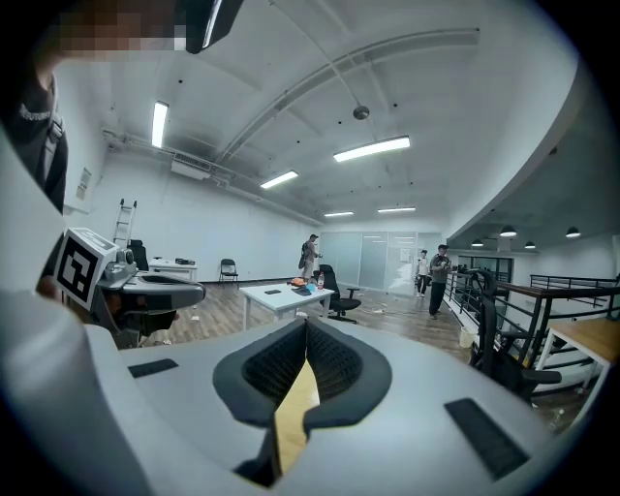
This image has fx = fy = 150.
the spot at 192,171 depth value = 2.89m
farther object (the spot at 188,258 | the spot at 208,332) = the spot at 188,258
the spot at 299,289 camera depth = 1.60m
